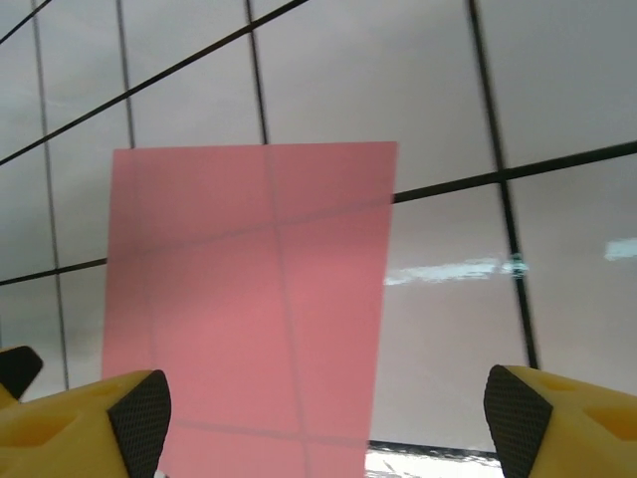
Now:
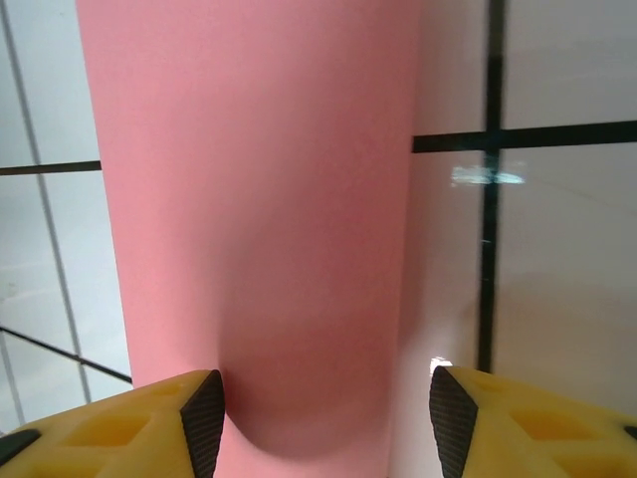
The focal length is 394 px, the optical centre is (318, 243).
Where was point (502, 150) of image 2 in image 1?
[280, 228]
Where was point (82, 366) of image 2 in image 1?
hidden
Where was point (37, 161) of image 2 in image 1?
[56, 265]
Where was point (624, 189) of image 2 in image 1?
[322, 238]
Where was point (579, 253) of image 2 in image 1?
[314, 269]
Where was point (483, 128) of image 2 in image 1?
[272, 219]
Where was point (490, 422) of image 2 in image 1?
on the gripper
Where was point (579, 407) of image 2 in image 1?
on the gripper
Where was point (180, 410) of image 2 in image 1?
on the gripper
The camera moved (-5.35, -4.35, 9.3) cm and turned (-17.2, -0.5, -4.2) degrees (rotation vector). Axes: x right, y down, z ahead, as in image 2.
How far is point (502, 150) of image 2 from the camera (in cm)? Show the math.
Match in image 1: (280, 228)
Lens distortion: small
Without the rotation = (280, 228) rotated by (17.2, 0.5, 4.2) degrees = (287, 102)
Disparity in x = 287 - 502 = -215 px
Pixels from centre = 287 - 318 = -31 px
Depth = (focal length * move right - pixels from centre * move ahead) / disparity = (394 * (-5.35) - (-31) * 9.3) / (-215) = (-2107.9 - (-288.3)) / (-215) = -1819.6 / (-215) = 8.5 cm
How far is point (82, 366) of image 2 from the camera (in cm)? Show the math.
Match in image 1: hidden, so can't triangulate
Estimated depth ≈ 20.9 cm
